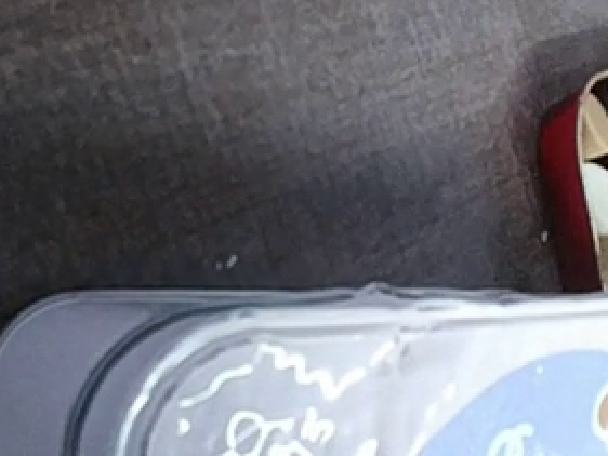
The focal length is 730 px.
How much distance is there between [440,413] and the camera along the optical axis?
4.27 inches

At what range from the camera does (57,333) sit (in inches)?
4.46

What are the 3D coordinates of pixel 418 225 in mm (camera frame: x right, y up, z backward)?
(32, 1, -203)

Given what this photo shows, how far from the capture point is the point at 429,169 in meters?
0.21

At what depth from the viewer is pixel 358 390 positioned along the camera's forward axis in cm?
9.8

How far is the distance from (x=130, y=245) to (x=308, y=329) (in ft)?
0.21

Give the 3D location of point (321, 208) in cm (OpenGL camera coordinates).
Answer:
(0.4, 0.5, -18.0)

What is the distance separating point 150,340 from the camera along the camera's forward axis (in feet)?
0.28

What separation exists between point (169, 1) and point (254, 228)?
55 mm

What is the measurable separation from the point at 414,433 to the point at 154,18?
0.337ft

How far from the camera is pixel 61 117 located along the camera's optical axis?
13.8cm

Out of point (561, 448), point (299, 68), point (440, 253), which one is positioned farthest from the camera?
point (440, 253)

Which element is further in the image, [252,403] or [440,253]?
[440,253]

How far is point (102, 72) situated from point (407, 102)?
0.09m

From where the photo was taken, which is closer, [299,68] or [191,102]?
[191,102]

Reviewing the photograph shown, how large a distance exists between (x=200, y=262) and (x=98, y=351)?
0.211ft

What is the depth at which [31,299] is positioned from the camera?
0.13m

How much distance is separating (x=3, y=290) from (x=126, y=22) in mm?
63

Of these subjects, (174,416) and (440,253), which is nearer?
(174,416)

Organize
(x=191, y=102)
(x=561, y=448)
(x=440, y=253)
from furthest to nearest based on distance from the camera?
(x=440, y=253)
(x=191, y=102)
(x=561, y=448)

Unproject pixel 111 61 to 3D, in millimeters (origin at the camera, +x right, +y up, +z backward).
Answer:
(-40, 35, -146)

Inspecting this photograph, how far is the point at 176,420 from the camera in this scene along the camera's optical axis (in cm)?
8.2

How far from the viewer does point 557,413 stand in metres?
0.13
